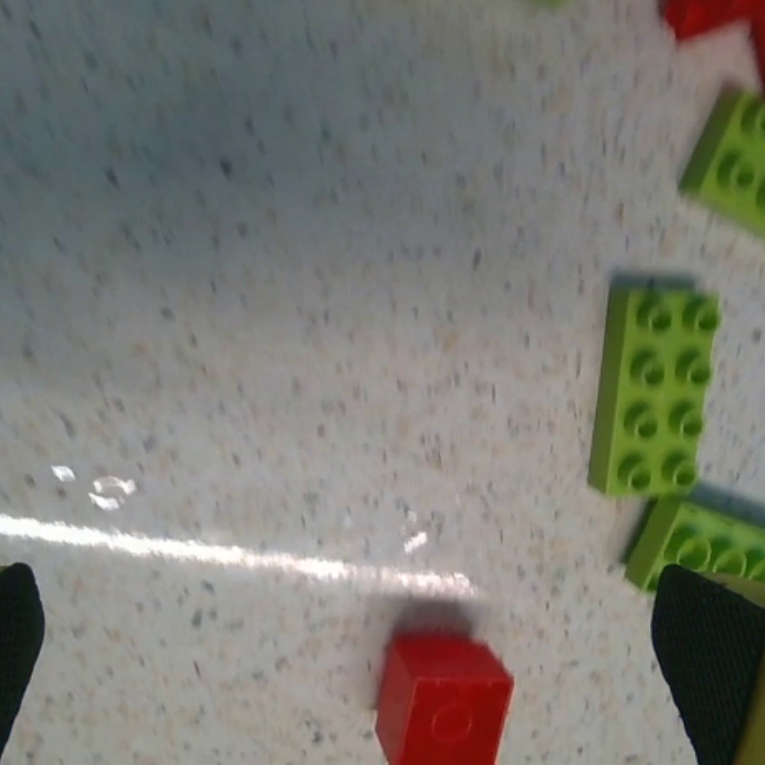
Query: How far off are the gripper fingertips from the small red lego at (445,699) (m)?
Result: 0.110 meters
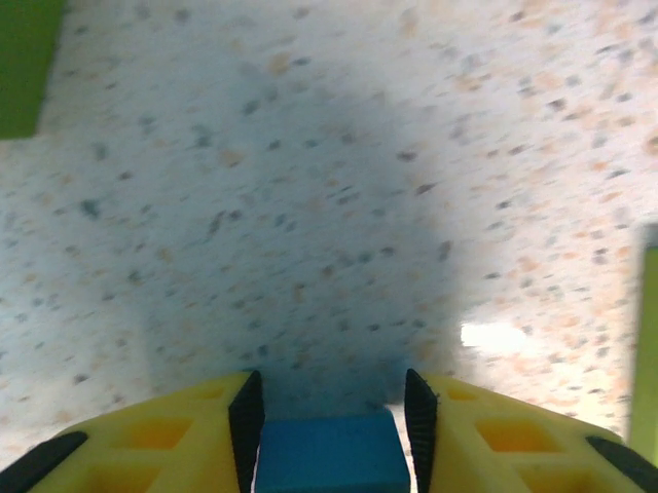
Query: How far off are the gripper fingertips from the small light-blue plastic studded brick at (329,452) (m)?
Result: 0.013 meters
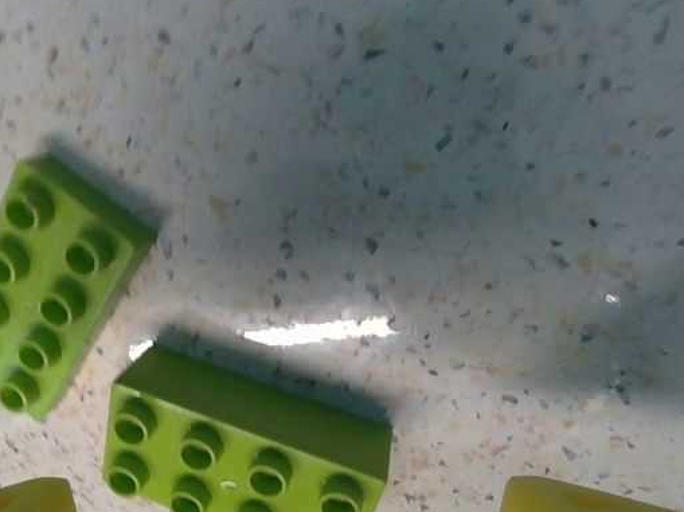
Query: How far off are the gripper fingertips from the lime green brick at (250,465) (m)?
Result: 0.023 meters
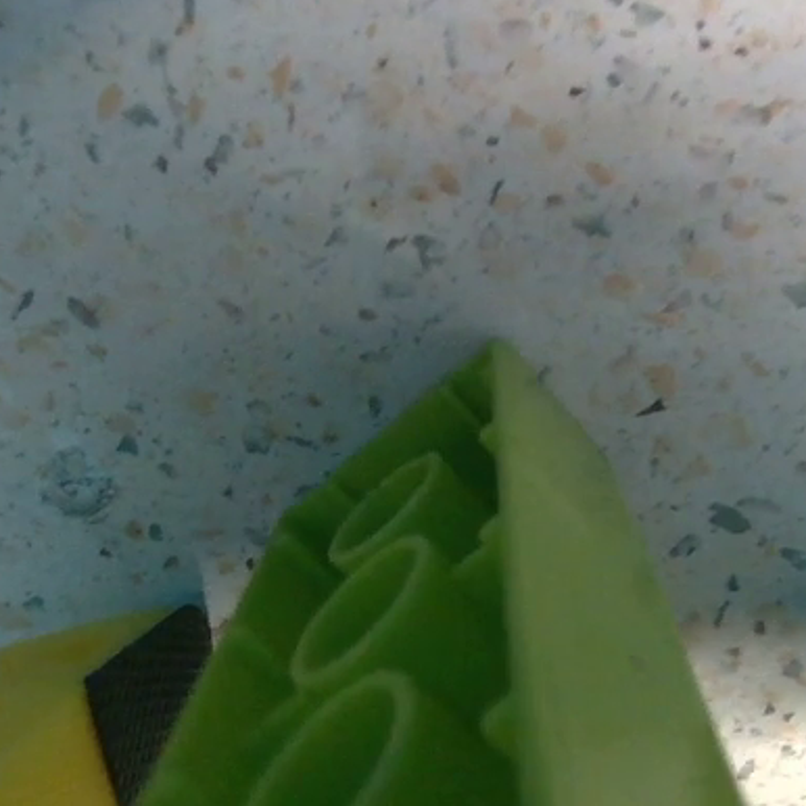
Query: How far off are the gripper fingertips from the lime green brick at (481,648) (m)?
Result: 0.034 meters
